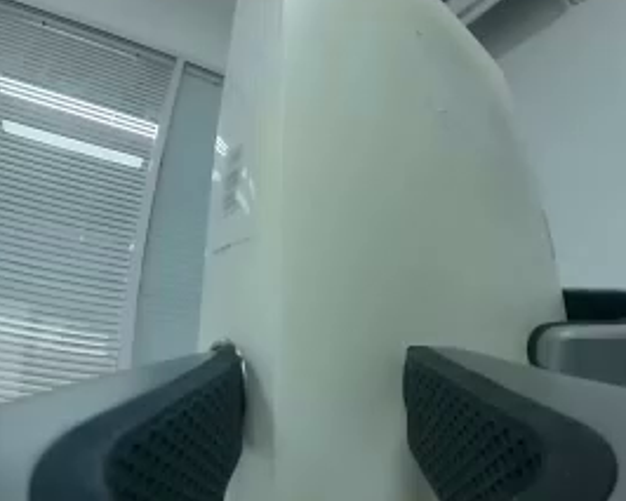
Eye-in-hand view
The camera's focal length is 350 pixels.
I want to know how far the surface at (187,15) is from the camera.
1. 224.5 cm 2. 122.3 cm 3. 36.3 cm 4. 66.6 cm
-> 2. 122.3 cm
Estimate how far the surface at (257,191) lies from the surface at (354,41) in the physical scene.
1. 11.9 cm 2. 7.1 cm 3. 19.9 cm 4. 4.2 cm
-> 2. 7.1 cm
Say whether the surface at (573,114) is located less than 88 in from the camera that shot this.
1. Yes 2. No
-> 1. Yes
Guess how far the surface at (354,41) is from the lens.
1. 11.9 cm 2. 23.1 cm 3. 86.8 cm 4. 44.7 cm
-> 1. 11.9 cm
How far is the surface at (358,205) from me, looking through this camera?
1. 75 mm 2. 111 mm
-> 2. 111 mm
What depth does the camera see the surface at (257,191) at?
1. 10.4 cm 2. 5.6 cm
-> 1. 10.4 cm
